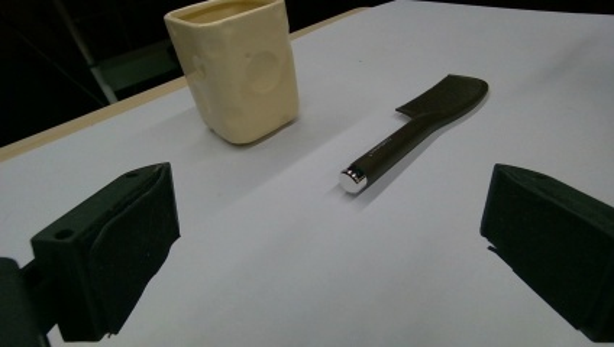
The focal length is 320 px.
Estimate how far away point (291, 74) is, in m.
0.280
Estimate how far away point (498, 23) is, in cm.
45.9
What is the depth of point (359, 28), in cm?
51.0
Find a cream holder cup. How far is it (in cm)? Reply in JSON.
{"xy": [229, 32], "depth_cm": 22.6}
